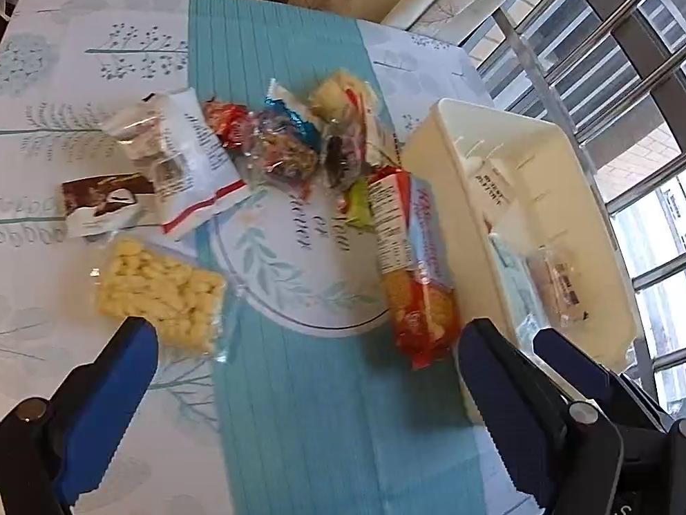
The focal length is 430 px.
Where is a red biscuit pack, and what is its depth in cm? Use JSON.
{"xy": [411, 251], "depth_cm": 34.0}
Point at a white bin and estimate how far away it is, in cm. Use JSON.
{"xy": [557, 210], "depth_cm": 49.6}
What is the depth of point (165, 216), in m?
0.299
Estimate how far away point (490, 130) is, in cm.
46.3
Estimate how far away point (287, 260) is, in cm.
35.5
